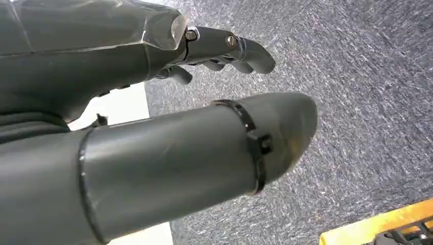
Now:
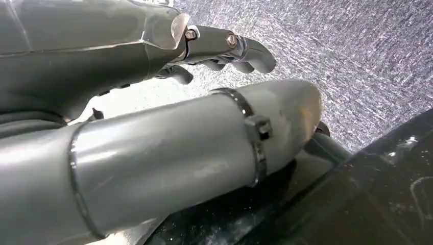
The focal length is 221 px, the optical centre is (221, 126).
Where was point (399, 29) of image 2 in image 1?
out of view
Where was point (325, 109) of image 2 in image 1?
[371, 124]
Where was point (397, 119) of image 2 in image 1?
out of view
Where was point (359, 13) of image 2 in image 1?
out of view
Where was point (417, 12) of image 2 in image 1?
out of view
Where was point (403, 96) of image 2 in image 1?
out of view
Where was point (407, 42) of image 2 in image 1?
out of view
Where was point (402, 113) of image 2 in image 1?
out of view
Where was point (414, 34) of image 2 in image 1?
out of view
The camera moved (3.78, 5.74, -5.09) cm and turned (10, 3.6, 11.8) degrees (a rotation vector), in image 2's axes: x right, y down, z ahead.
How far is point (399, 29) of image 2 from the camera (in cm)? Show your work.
Same point in image 1: out of view, so can't triangulate
Depth by eye ≈ 44.7 cm
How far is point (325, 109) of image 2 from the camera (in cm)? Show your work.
Same point in image 1: (371, 124)
Lens distortion: small
With the camera's turn undone = (371, 124) rotated by (-10, -3.6, -11.8) degrees = (352, 134)
Parallax in x = 352 − 325 = 27 px
Pixels from centre = 352 − 221 = 131 px
Depth = (focal length × move right − pixels from centre × move ahead) ÷ parallax = (221 × 3.78 − 131 × (-5.09)) ÷ 27 = (835.38 − (-666.79)) ÷ 27 = 1502.17 ÷ 27 = 55.6 cm
